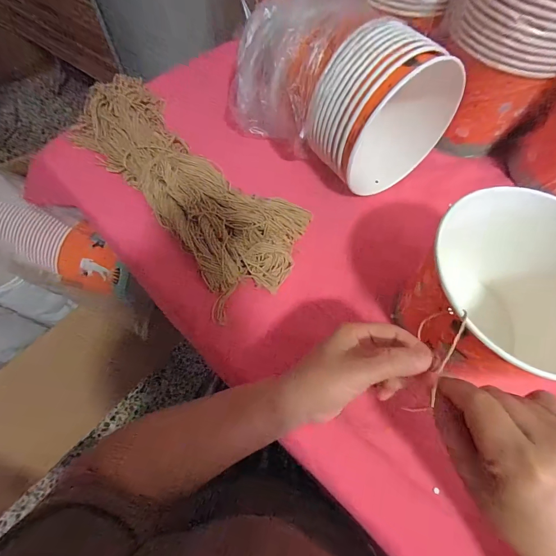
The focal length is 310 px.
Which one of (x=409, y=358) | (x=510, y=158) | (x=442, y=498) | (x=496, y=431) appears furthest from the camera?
(x=510, y=158)

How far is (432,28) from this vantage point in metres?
0.40

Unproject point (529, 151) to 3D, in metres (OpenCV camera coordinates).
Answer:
(0.344, -0.173, 0.428)

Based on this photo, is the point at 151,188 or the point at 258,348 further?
the point at 151,188

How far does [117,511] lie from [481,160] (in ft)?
2.02

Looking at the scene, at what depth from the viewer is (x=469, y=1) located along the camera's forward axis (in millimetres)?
370

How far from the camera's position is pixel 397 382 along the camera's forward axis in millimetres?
255

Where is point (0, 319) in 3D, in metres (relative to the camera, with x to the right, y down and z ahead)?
(-0.671, 0.100, 0.759)

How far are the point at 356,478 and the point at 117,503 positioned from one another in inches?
8.35

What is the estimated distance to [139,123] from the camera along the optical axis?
0.42 metres

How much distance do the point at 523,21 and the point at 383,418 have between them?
0.47m

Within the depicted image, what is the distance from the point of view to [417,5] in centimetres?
39.0

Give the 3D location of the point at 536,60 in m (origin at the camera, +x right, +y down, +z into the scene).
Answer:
(0.308, -0.258, 0.373)

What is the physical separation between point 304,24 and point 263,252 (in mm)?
275

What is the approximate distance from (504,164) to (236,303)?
0.45m

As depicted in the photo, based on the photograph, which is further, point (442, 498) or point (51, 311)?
point (51, 311)

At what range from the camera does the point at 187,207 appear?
0.38 metres

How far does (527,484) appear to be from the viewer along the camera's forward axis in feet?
0.54

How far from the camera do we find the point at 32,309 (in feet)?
2.63

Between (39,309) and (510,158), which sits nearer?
(510,158)

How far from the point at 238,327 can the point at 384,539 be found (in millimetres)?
239

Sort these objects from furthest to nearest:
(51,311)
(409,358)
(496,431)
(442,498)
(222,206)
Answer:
1. (51,311)
2. (222,206)
3. (442,498)
4. (409,358)
5. (496,431)

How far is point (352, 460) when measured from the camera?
1.018 feet
